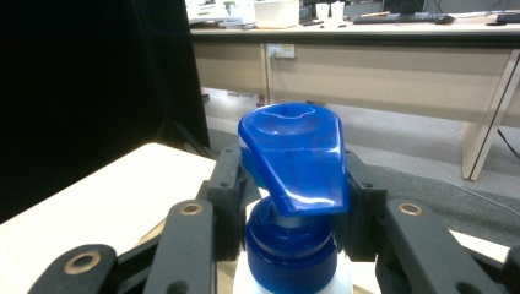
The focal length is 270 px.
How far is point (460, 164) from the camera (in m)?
1.537
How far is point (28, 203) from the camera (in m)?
1.162
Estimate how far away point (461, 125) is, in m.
1.901
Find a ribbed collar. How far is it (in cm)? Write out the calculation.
Location: (292, 244)
Opposite edges: (245, 245), (335, 245)
Size in the image = 335 - 245 = 90 px
Real size: about 2.6 cm
Distance = focal length * real size / size in the image = 270 * 2.6 / 90 = 7.8 cm
